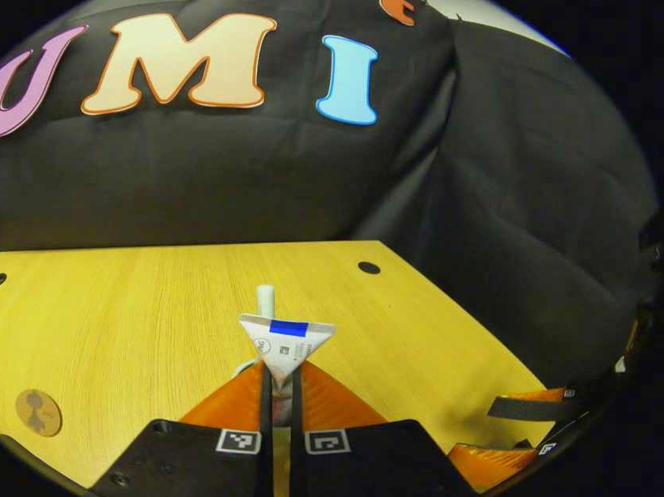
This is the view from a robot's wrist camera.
At what distance from the camera does point (206, 201) appear? Roughly is fine. Reply in plain English.
Answer: Maybe 0.45 meters.
Looking at this photo, would you say point (441, 137) is nearer to the camera than point (223, 286)? (yes/no)
Answer: No.
Not the pixel distance, the real one: how far is point (420, 381) from point (441, 137)? Roughly is fine. Reply in plain English.
Answer: Somewhere around 0.71 meters.
Measure the straight-line distance from point (223, 286) to point (130, 342). Roughly is fine. Reply in plain English.
Answer: Roughly 0.20 meters in a straight line.
Camera-to-point (189, 166) range? Roughly is fine. Reply in plain English.
Answer: It's 0.40 meters away.
